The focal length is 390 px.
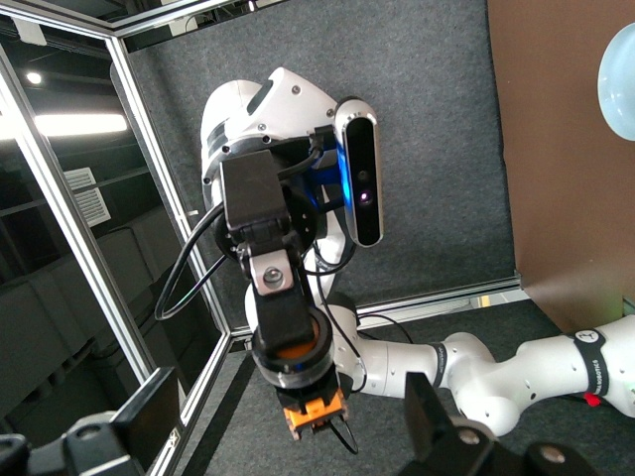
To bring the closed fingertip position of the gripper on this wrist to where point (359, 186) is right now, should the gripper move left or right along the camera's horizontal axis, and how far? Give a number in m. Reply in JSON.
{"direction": "right", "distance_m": 0.037}

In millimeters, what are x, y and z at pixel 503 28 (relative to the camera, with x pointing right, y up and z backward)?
(532, 615, -1104)

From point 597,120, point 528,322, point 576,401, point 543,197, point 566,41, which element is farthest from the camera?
point 528,322

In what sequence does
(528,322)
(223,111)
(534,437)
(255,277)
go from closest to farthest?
(255,277), (223,111), (534,437), (528,322)

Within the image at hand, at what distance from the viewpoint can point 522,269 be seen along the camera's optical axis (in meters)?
1.369

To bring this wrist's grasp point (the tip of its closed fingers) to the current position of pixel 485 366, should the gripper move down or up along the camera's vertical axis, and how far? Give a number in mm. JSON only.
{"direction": "down", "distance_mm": 197}

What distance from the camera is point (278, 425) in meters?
1.137

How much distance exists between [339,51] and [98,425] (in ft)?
4.518

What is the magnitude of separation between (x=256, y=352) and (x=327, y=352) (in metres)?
0.035

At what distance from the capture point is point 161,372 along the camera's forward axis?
0.464 feet

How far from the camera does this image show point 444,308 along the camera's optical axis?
57.96 inches

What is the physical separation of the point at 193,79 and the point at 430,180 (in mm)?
933

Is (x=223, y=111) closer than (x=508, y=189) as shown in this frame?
Yes

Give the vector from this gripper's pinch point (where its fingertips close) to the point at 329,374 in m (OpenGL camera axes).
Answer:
(0.016, -0.009, -0.033)

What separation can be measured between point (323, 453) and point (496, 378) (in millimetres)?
520

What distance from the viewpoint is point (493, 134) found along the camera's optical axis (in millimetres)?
1321

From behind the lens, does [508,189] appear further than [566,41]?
Yes

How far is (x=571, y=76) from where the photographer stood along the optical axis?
825mm

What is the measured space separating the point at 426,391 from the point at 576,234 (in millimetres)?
1017

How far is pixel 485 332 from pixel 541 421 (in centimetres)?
41.7

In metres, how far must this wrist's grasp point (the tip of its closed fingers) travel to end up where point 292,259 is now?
0.056

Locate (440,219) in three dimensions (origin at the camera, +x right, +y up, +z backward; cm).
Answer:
(45.4, 7.7, -145.3)

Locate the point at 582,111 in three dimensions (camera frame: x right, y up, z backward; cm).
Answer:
(56.1, 27.4, -81.1)

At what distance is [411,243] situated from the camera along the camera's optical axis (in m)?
1.502

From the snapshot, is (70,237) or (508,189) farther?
(508,189)

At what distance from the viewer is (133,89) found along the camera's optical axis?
1.288 m

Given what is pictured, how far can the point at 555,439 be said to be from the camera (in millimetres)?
863
